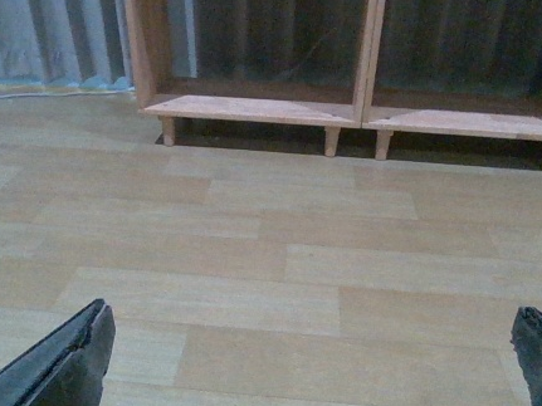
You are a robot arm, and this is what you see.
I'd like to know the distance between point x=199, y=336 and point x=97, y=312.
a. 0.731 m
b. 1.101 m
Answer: a. 0.731 m
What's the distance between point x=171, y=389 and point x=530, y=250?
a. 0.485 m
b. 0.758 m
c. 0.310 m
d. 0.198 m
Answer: b. 0.758 m
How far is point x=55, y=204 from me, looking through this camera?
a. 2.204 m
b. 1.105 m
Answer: b. 1.105 m
